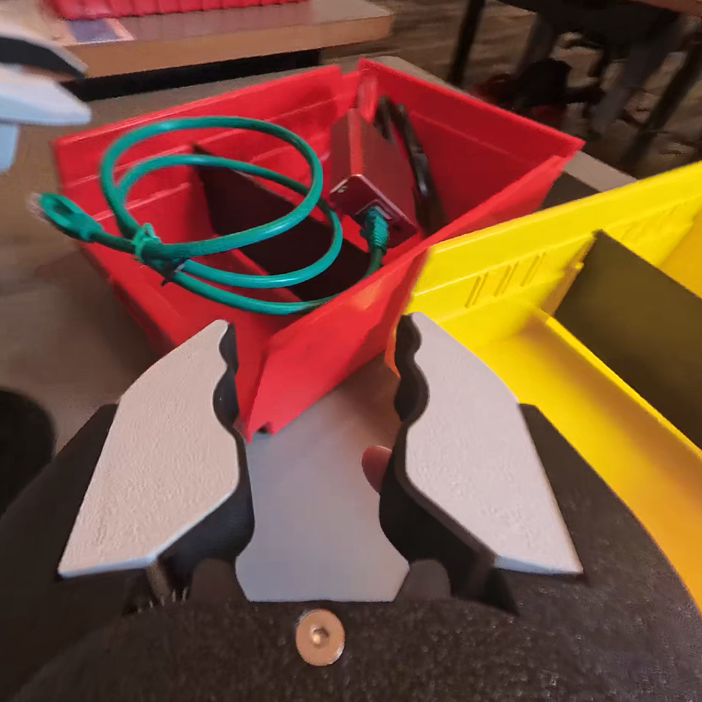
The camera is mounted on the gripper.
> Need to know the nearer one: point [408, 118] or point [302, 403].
point [302, 403]
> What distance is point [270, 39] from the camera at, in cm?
57.7
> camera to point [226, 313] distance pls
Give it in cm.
29.9
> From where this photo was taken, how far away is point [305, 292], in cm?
28.8
